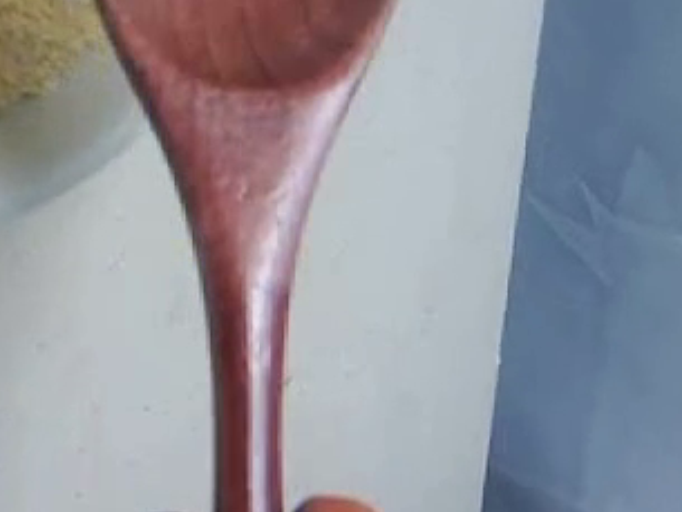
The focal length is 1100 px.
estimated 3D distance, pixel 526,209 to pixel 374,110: 12.0 inches.
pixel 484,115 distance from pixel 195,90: 13.8 inches.
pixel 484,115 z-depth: 17.9 inches.
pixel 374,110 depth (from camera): 14.9 inches.
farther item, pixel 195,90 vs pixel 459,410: Pixel 459,410.
